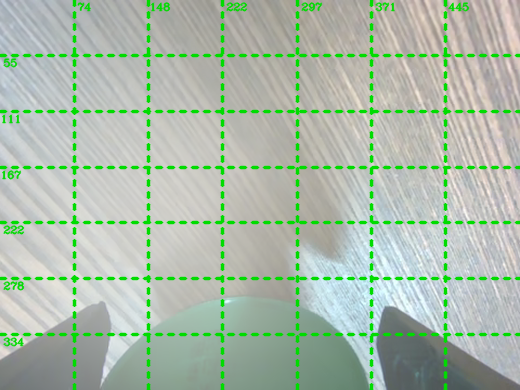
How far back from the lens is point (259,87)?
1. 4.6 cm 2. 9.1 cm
2
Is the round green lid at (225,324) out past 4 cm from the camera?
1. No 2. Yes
2
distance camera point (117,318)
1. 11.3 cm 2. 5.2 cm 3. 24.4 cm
1
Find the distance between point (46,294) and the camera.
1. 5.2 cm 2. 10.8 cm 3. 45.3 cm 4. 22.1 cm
2
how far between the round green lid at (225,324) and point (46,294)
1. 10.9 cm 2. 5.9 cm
2
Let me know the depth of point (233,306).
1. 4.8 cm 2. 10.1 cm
2
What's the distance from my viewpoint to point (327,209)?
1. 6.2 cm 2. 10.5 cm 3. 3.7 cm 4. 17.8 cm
2
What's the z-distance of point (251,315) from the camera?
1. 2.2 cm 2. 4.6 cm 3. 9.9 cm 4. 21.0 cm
3
